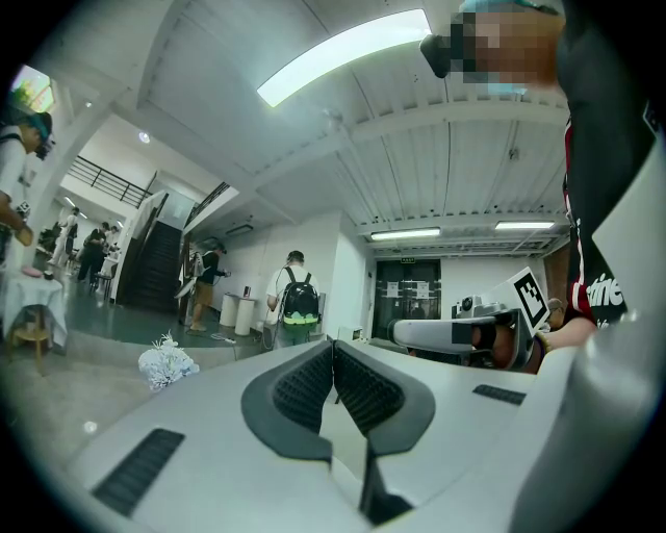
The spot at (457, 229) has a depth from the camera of 295.0 centimetres.
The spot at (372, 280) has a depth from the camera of 454.2 centimetres.
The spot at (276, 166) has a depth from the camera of 192.7 centimetres.
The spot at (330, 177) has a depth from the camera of 218.9 centimetres.
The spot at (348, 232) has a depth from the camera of 309.7 centimetres.
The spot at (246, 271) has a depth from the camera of 376.2 centimetres.
